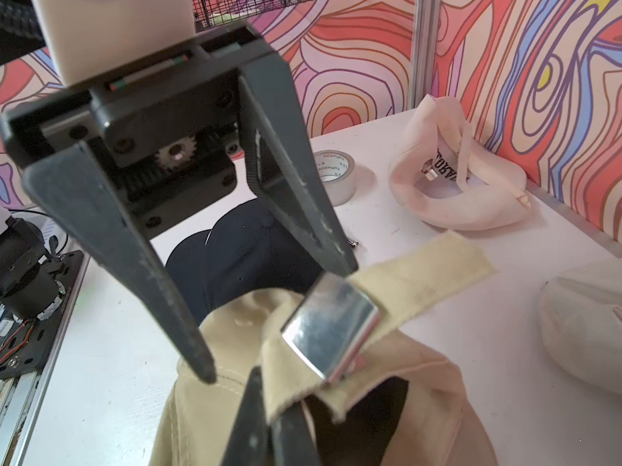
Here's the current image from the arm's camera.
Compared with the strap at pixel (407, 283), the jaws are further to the left in the image.
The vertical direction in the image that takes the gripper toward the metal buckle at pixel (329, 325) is up.
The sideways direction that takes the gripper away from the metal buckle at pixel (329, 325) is left.
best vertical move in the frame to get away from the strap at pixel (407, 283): down
